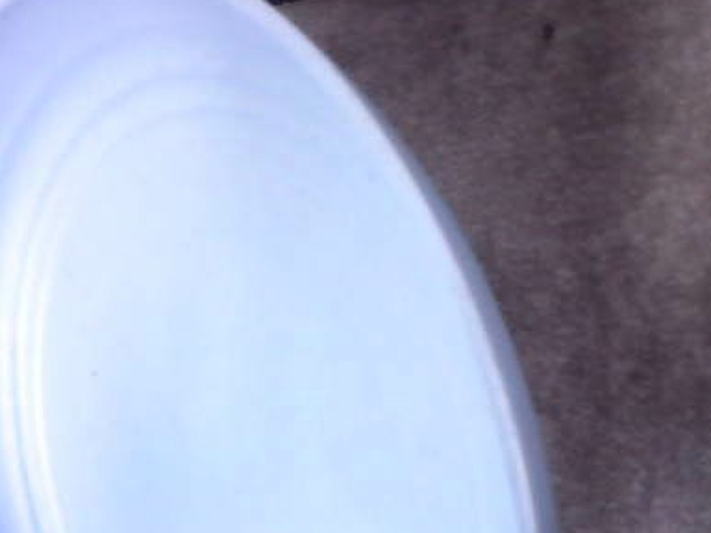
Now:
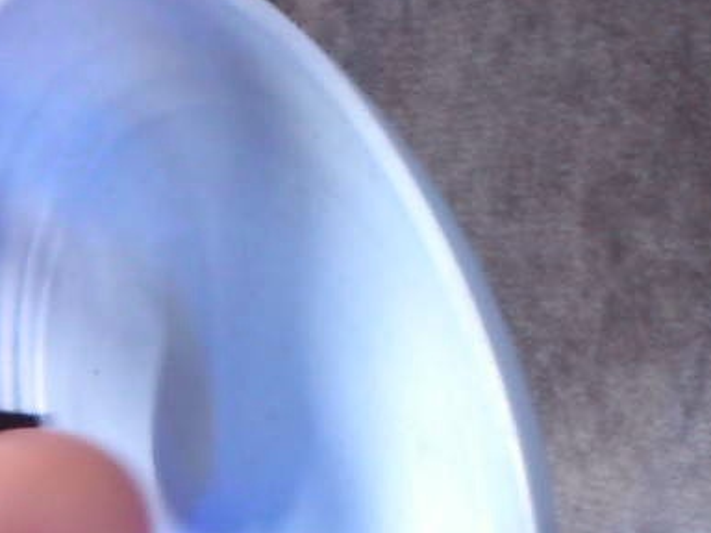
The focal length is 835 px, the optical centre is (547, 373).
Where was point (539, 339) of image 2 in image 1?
hidden
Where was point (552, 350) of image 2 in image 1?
hidden
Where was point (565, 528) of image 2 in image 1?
out of view
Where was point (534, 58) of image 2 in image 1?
hidden
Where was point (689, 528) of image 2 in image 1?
out of view
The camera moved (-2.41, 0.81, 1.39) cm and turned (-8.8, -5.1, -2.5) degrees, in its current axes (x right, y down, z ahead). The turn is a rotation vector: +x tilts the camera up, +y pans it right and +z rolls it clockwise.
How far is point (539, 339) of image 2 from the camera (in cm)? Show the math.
Match in image 1: hidden, so can't triangulate
Depth by eye: about 20.6 cm
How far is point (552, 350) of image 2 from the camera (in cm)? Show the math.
Match in image 1: hidden, so can't triangulate
Depth by eye: about 20.4 cm
